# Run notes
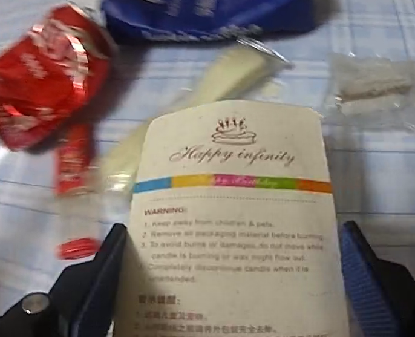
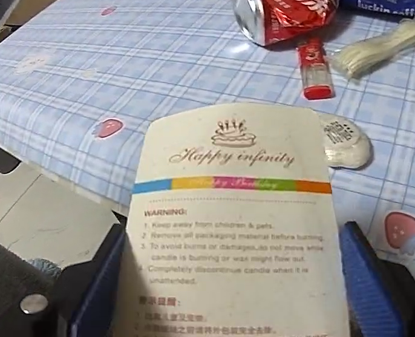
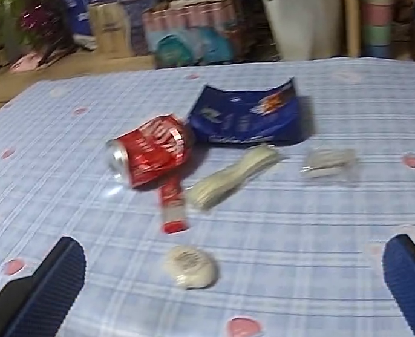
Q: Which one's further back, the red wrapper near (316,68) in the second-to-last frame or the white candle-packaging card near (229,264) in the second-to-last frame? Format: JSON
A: {"answer": "red wrapper"}
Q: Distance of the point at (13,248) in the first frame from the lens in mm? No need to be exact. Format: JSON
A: {"answer_mm": 200}
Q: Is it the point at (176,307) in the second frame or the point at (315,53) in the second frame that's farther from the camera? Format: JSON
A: {"answer": "point at (315,53) in the second frame"}
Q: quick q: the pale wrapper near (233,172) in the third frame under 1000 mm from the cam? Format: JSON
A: {"answer": true}
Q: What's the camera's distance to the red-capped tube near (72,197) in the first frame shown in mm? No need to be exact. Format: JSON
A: {"answer_mm": 203}
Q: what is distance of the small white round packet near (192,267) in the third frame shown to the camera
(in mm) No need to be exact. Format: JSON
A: {"answer_mm": 315}
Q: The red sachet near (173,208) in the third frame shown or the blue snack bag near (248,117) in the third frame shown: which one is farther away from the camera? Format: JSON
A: {"answer": "blue snack bag"}
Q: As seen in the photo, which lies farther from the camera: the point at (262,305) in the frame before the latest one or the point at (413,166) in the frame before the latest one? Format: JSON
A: {"answer": "point at (413,166) in the frame before the latest one"}
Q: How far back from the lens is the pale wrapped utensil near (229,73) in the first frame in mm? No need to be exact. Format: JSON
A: {"answer_mm": 208}
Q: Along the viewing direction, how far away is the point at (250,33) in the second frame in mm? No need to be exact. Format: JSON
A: {"answer_mm": 357}
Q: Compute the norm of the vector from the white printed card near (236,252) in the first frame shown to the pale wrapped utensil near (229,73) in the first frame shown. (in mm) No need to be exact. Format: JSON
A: {"answer_mm": 128}
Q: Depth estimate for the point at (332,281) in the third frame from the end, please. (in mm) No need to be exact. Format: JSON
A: {"answer_mm": 104}
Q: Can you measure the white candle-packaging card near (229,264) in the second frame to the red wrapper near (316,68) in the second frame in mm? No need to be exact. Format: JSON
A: {"answer_mm": 249}
